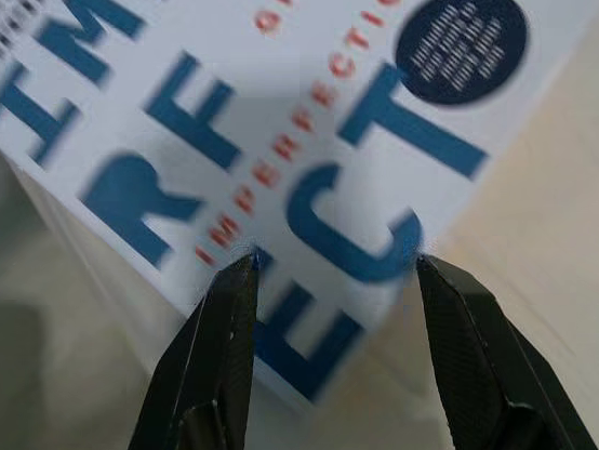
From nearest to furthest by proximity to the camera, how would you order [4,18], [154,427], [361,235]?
[154,427] < [361,235] < [4,18]

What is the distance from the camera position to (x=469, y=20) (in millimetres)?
118

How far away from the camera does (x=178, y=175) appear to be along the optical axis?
0.439 ft

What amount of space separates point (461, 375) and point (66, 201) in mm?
127

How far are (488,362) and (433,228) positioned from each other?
0.167 feet

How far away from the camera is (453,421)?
0.279ft

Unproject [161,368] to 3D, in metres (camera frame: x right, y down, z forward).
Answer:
(-0.023, 0.024, 0.074)

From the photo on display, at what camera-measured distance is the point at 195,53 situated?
13.7 centimetres

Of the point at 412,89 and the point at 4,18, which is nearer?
the point at 412,89

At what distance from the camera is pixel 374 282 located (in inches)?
4.65

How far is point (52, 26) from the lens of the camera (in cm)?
15.4

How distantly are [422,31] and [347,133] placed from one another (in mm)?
35

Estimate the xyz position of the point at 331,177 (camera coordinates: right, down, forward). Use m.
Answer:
(0.009, -0.013, 0.123)

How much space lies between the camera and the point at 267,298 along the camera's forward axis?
0.401ft

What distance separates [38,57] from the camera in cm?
15.4

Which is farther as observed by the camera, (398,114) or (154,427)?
(398,114)

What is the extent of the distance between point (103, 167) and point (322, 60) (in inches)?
3.02

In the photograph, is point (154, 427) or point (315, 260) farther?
point (315, 260)

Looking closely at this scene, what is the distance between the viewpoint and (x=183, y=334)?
0.262ft

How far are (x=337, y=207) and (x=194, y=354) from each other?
0.199 feet

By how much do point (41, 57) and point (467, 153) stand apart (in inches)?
5.76

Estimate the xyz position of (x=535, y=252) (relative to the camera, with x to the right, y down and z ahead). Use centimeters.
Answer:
(6.8, 0.8, 12.7)

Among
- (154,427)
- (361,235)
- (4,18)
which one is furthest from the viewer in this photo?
(4,18)
